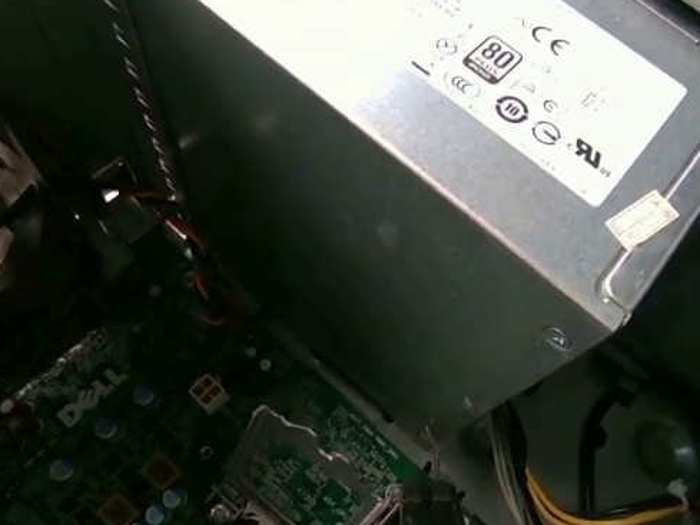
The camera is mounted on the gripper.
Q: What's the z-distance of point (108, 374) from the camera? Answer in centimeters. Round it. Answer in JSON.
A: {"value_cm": 22}
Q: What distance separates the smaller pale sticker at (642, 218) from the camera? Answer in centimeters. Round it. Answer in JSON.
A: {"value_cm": 10}
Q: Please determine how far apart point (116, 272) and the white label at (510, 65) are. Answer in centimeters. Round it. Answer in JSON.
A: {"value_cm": 16}
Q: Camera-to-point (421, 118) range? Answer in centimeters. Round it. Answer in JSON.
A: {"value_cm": 11}
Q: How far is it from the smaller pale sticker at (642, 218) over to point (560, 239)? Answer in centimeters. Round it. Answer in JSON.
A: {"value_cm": 2}
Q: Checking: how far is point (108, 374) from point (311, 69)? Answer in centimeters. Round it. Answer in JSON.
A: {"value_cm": 16}
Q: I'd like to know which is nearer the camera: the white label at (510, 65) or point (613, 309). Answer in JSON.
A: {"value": "point (613, 309)"}
